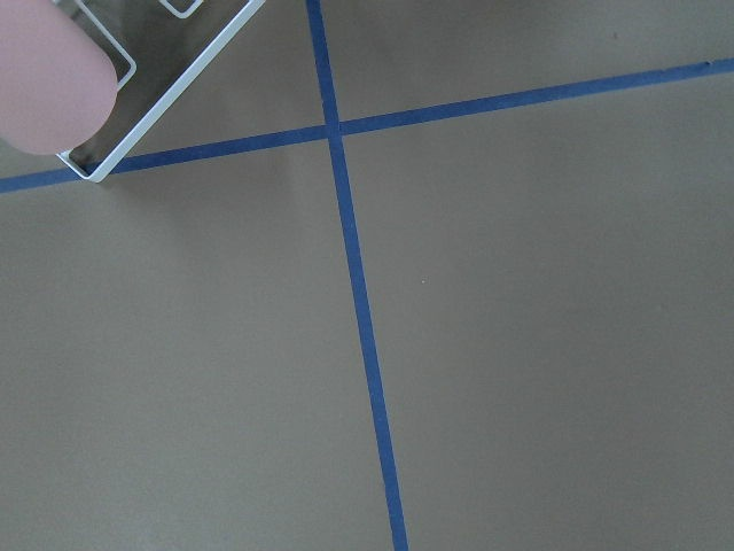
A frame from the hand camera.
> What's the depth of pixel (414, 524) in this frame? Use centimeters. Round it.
around 38cm
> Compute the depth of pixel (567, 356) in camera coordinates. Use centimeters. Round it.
around 37cm
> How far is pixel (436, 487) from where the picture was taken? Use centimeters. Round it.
around 38cm
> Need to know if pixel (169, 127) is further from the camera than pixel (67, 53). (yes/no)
yes
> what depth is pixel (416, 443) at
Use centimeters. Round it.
around 38cm
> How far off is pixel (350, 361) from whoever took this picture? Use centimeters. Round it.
around 37cm
